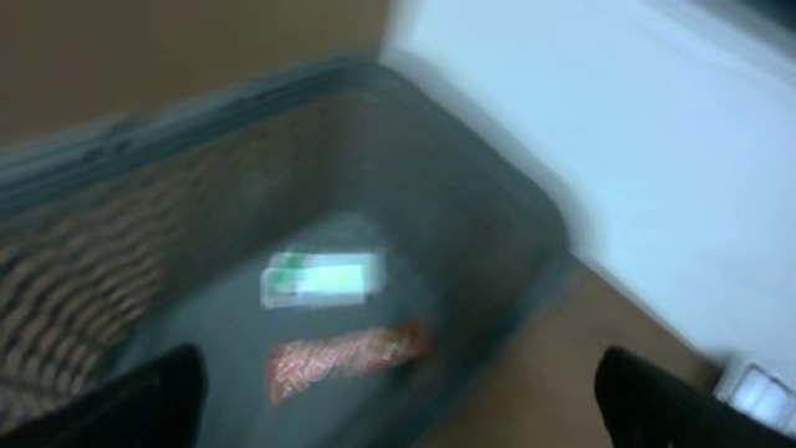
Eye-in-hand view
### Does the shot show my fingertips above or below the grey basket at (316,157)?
In the shot, the fingertips are below the grey basket at (316,157).

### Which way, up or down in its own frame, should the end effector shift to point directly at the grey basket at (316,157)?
Shift down.

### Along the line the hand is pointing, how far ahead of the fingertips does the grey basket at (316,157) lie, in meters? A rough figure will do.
That'd be 0.36 m.

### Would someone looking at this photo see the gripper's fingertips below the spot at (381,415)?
No.

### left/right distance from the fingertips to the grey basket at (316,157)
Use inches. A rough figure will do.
From here, 4 in left.

